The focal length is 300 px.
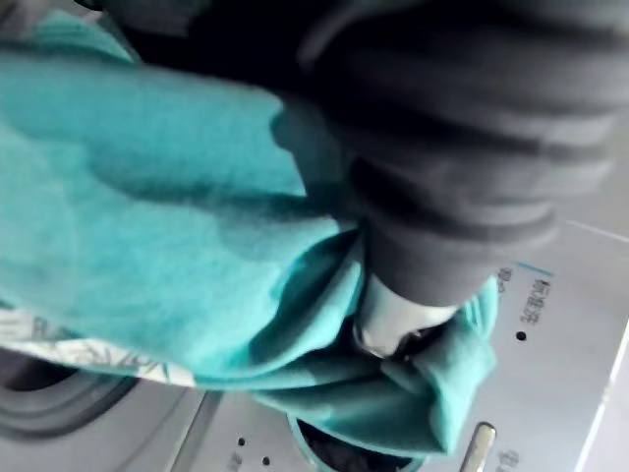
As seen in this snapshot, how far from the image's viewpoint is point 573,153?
4.6 cm

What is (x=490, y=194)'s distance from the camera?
0.058 metres

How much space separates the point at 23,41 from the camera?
0.048 metres

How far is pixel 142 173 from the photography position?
0.054m

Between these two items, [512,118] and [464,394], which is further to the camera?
[464,394]

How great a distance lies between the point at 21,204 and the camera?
5.1cm

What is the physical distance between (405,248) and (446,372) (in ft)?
0.100

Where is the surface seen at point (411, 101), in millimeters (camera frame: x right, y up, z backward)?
(15, 24, -50)

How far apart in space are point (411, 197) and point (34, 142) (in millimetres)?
69

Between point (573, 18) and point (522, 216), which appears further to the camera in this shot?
point (522, 216)

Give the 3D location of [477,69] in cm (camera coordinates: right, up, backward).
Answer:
(2.3, 2.6, -4.4)

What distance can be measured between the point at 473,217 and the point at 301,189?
37mm

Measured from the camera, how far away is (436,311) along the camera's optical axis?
0.071 meters

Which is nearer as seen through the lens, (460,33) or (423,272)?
(460,33)

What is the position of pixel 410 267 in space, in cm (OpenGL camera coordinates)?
(2.0, -0.5, -6.7)

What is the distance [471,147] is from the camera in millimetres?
54

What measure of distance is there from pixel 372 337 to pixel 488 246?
3.5cm

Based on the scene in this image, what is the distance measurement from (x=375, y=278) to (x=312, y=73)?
42mm

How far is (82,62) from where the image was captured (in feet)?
0.161

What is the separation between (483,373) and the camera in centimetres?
7.1

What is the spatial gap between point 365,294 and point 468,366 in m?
0.029
